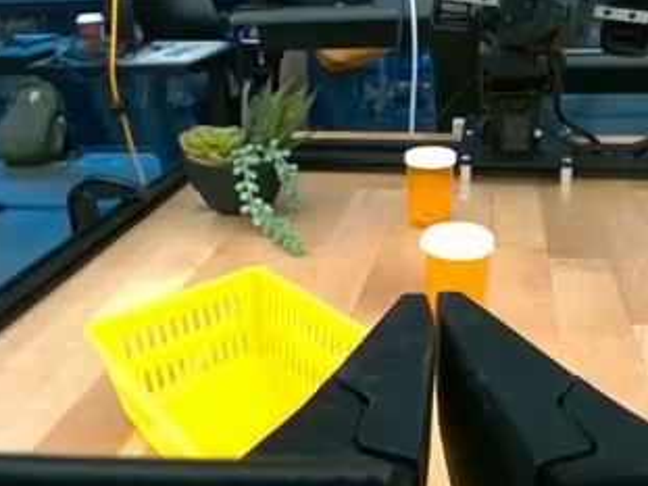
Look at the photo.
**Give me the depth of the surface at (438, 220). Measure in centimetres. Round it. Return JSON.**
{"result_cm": 61}

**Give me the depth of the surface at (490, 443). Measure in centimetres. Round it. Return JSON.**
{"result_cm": 7}

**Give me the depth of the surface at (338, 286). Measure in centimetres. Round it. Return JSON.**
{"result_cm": 52}

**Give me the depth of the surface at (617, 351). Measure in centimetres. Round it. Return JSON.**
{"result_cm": 42}

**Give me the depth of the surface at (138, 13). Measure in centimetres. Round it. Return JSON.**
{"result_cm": 230}

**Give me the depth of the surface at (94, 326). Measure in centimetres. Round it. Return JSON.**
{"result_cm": 37}

